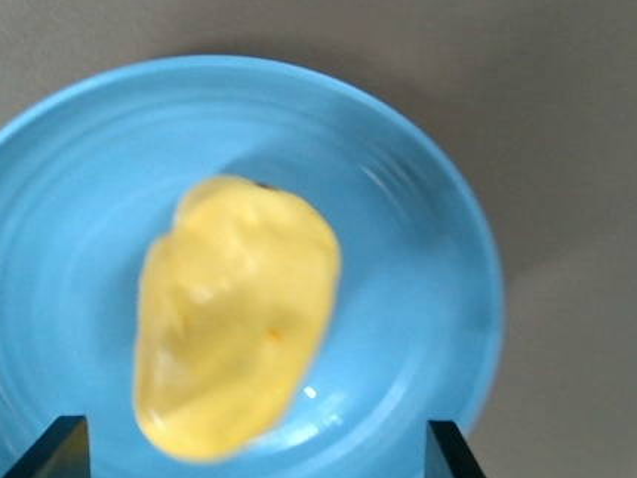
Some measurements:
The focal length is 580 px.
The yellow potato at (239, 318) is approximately 0.055 m in width.
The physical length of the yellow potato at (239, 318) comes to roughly 0.085 m.
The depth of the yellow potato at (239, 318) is 0.160 m.
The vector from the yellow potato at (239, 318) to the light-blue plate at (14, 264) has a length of 0.087 m.
